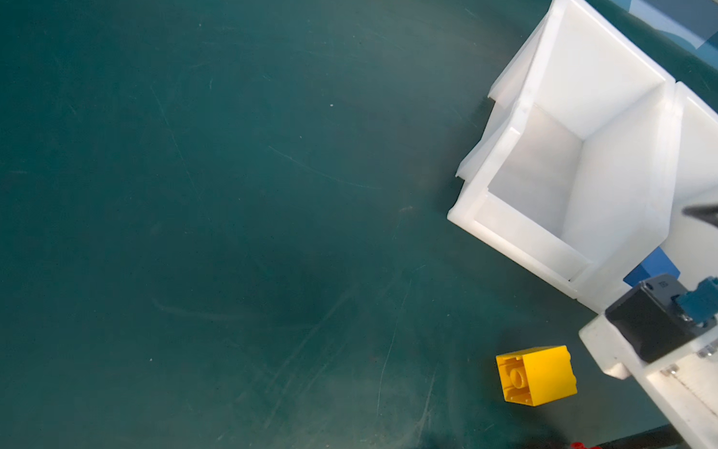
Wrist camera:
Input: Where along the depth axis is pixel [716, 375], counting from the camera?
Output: 11.9 cm.
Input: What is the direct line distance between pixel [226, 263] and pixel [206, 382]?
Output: 6.5 cm.
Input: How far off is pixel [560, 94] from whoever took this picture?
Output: 29.6 cm.
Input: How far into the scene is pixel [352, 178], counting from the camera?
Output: 24.3 cm.
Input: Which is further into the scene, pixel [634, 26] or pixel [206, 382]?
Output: Pixel [634, 26].
